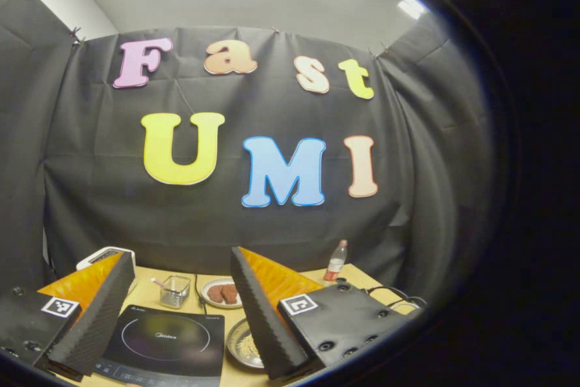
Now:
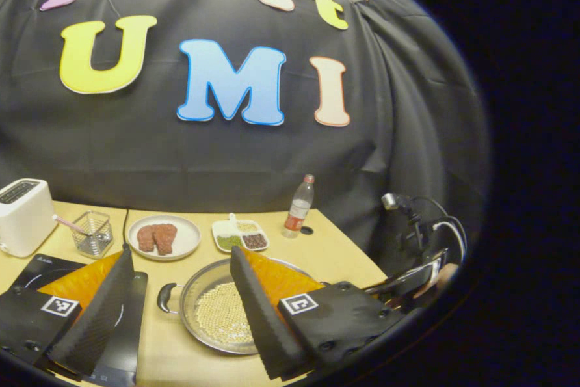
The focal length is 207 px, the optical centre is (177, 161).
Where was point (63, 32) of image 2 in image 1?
[142, 120]
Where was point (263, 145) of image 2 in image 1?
[308, 221]
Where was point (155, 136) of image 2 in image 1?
[225, 218]
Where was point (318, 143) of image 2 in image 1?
[351, 212]
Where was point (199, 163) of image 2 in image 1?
[259, 239]
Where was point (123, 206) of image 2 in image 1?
[194, 271]
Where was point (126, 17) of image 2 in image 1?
[198, 113]
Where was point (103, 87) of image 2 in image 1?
[184, 180]
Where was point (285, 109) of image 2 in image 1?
[325, 190]
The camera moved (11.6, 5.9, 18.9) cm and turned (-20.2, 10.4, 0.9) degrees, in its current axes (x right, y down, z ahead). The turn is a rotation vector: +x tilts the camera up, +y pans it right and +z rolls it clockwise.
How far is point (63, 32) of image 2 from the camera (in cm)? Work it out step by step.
Same point in image 1: (142, 120)
Lens distortion: too large to triangulate
Estimated depth ≈ 54.3 cm
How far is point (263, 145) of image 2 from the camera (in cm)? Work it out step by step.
Same point in image 1: (308, 221)
Lens distortion: too large to triangulate
Estimated depth ≈ 66.4 cm
